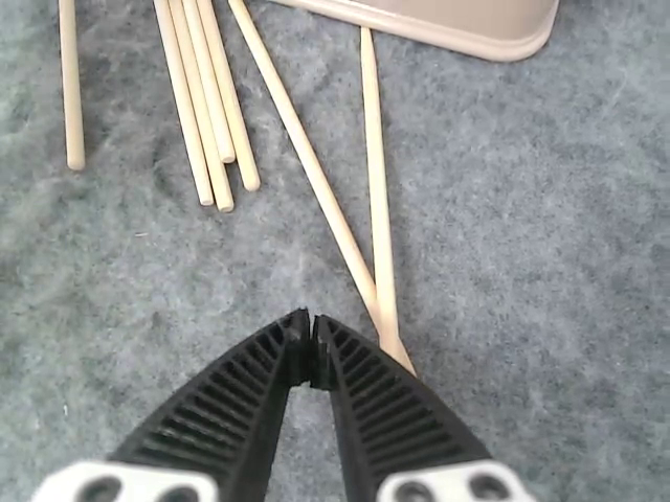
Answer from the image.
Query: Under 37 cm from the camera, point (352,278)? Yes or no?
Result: yes
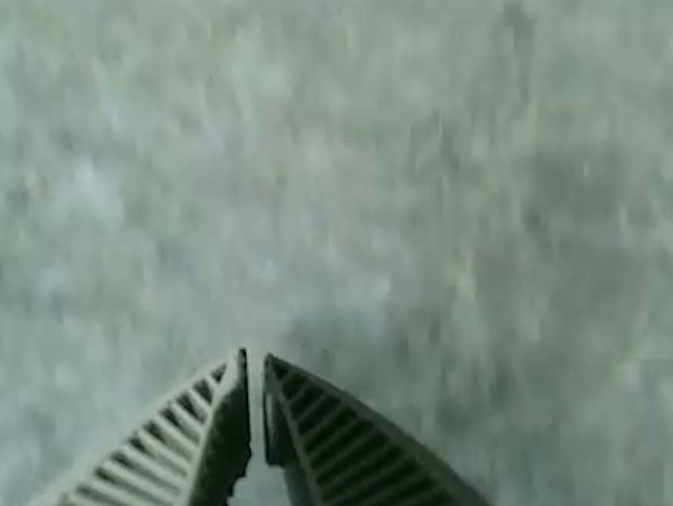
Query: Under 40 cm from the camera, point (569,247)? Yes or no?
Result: yes
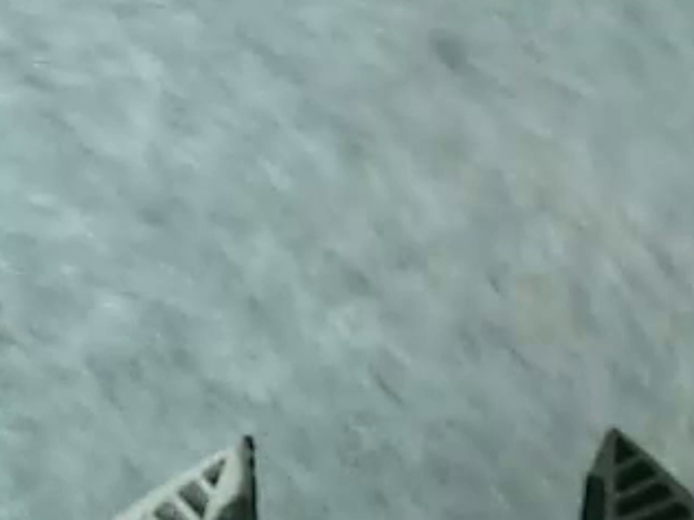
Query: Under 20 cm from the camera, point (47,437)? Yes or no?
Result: yes
